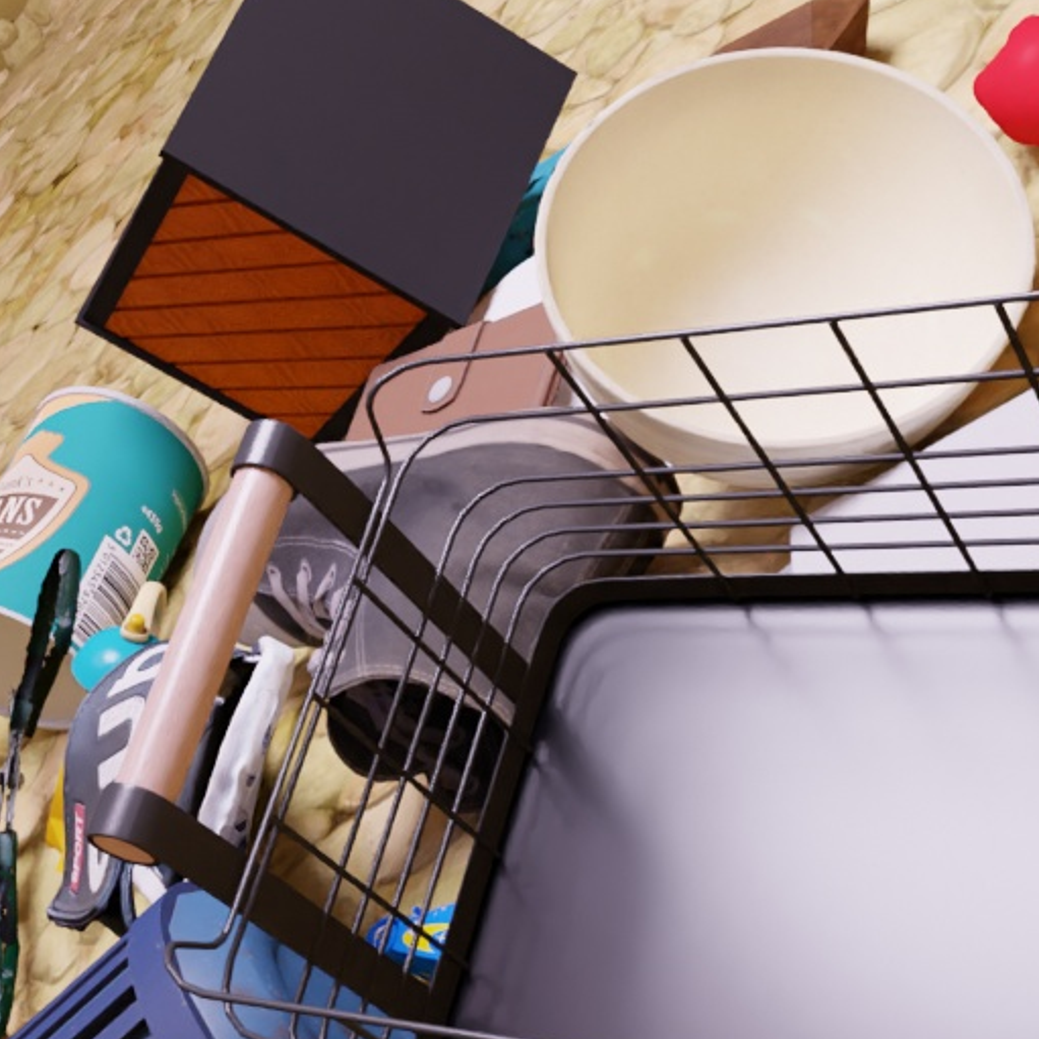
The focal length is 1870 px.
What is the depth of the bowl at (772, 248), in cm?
60.2
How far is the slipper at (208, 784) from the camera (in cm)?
64.8
